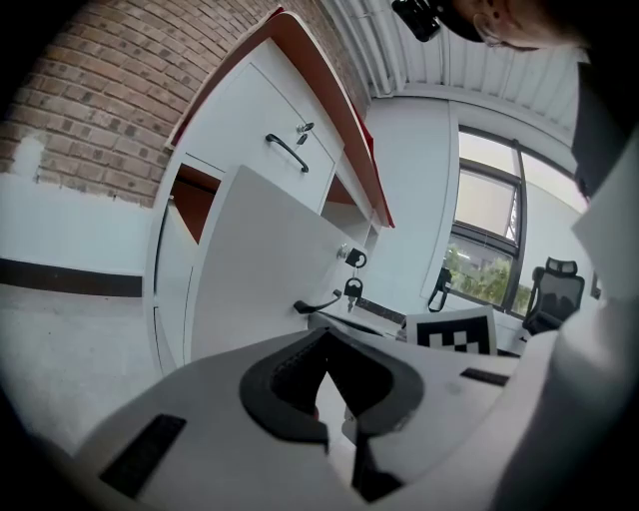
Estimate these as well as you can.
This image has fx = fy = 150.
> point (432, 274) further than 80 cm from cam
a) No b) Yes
b) Yes
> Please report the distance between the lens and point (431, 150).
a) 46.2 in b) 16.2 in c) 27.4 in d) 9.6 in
a) 46.2 in
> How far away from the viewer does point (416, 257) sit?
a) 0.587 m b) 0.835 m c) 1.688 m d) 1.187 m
d) 1.187 m
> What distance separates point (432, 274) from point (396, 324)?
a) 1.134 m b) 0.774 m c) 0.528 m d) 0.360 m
c) 0.528 m
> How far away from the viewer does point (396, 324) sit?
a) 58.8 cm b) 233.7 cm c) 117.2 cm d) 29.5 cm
c) 117.2 cm
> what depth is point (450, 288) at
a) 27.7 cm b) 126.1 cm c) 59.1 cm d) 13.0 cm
b) 126.1 cm
